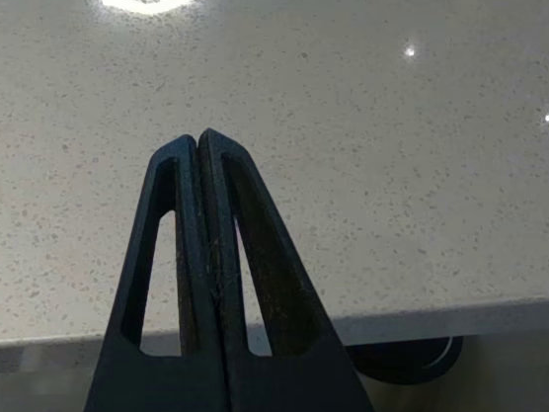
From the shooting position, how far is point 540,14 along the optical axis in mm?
559

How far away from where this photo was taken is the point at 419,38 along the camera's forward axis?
0.525 meters

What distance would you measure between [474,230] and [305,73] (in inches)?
6.60

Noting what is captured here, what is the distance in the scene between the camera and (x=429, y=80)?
492 mm

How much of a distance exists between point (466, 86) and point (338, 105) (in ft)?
0.323

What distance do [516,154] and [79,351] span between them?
0.310 metres

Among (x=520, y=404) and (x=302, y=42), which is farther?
(x=520, y=404)

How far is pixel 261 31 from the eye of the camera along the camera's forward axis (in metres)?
0.515

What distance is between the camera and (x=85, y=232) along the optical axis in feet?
1.224

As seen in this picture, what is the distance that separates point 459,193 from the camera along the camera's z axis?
16.73 inches

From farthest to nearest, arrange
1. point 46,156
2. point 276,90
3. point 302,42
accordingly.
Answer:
point 302,42
point 276,90
point 46,156

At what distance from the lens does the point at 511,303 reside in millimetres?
380

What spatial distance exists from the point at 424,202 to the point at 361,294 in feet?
0.272

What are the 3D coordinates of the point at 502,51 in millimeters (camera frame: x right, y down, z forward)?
(170, -119, 522)

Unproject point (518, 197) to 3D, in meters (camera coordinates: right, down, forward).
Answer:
(0.148, -0.006, 0.429)

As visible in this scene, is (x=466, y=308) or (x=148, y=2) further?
(x=148, y=2)

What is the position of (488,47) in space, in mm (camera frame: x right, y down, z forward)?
(161, -123, 524)

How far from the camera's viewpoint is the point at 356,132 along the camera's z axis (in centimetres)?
45.1

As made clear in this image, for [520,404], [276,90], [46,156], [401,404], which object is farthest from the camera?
[401,404]

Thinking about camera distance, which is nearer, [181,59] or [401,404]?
[181,59]

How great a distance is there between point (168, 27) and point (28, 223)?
8.62 inches

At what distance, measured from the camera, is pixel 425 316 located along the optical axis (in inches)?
14.65

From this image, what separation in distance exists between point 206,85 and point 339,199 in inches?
5.35
